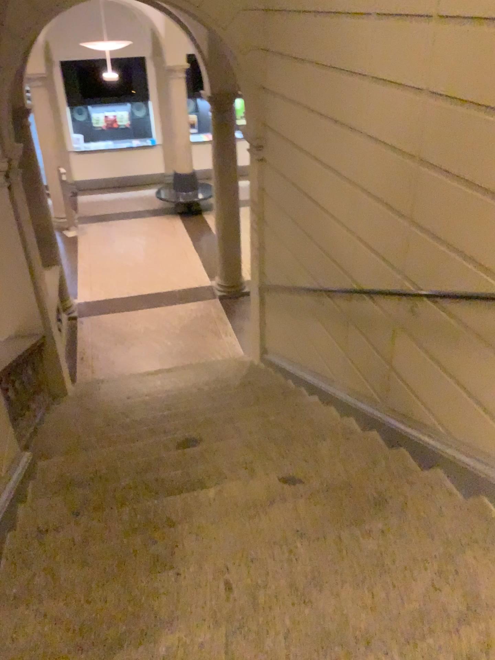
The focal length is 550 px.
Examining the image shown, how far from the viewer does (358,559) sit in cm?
216

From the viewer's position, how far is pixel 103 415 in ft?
15.5

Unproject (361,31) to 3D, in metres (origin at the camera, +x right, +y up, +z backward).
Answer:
(0.62, 1.57, -2.97)

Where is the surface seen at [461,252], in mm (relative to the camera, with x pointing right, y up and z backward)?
(948, 309, -2432)

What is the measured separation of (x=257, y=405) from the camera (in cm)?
456

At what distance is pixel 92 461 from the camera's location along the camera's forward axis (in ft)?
11.9

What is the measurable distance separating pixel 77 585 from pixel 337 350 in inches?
96.2

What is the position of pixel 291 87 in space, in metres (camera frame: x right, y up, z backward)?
(0.34, 1.77, -4.14)

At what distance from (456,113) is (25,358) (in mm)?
3841

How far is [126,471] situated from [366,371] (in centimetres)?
166

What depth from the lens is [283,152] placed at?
4566 mm

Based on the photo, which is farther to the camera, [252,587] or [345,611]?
[252,587]

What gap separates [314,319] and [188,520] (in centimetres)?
221

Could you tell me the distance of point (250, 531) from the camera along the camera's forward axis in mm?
2469

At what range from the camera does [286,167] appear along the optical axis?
4.55 metres

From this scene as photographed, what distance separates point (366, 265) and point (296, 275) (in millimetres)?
1326

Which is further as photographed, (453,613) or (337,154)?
(337,154)

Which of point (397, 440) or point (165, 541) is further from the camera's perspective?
point (397, 440)

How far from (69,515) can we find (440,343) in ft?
6.85

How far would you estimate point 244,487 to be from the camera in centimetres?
294

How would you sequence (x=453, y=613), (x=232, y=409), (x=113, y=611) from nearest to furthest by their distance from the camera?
(x=453, y=613) → (x=113, y=611) → (x=232, y=409)

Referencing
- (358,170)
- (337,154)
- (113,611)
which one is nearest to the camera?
(113,611)

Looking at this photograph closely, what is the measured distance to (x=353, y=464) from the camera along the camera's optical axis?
307 centimetres
